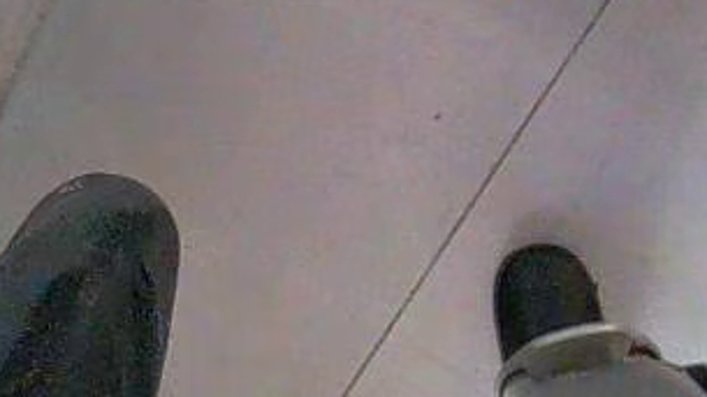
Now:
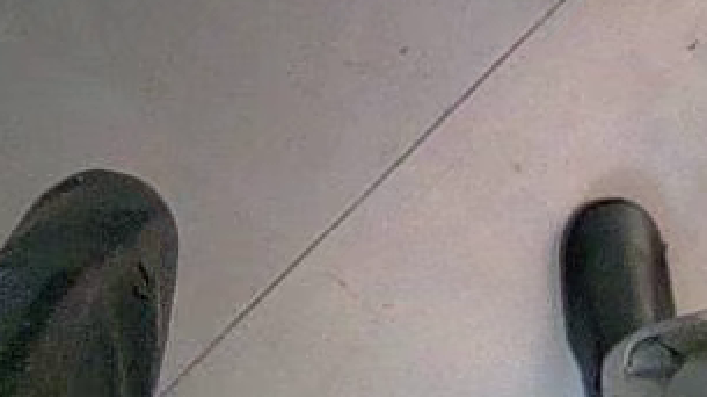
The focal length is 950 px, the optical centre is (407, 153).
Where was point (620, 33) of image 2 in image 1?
[649, 54]
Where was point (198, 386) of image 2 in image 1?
out of view
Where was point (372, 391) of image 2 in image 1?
out of view
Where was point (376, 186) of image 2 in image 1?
[442, 255]
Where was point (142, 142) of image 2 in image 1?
[199, 261]
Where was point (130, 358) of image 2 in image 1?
on the gripper
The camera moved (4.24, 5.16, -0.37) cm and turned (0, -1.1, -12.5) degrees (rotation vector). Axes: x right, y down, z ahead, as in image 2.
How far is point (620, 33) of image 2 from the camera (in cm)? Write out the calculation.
In image 1: (649, 54)
Lens distortion: small
With the camera's turn undone = (649, 54) rotated by (0, 1.1, 12.5) degrees = (684, 110)
Parallax in y = 110 - 33 = 77 px
Pixels from centre = 110 - 153 = -43 px
Depth = (focal length * move down - pixels from centre * move ahead) / parallax = (950 * 5.16 - (-43) * (-0.37)) / 77 = (4902 - 15.91) / 77 = 4886.09 / 77 = 63.5 cm
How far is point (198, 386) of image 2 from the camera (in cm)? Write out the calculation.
In image 1: out of view, so can't triangulate
Depth: about 67.6 cm
